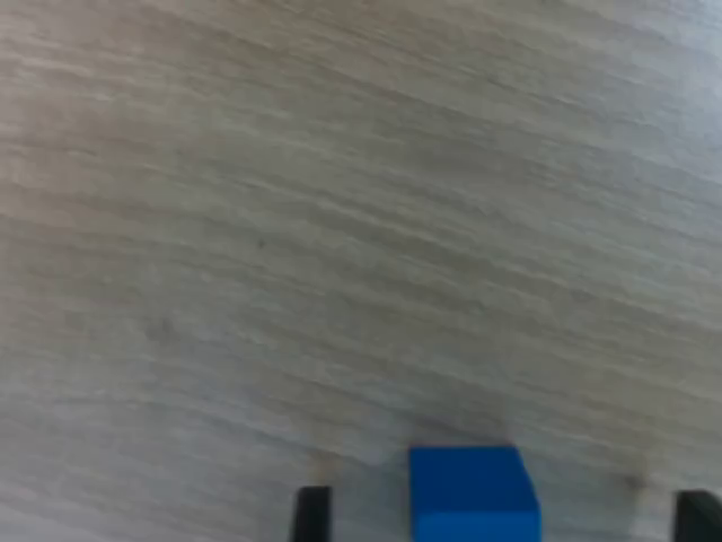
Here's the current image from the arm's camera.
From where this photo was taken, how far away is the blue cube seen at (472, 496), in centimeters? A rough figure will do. around 14 cm
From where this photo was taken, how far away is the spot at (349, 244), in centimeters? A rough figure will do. around 15 cm
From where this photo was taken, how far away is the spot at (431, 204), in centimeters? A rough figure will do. around 15 cm
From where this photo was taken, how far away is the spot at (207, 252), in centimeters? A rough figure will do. around 15 cm
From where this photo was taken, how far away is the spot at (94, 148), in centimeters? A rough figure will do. around 14 cm
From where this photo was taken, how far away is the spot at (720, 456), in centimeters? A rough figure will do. around 16 cm
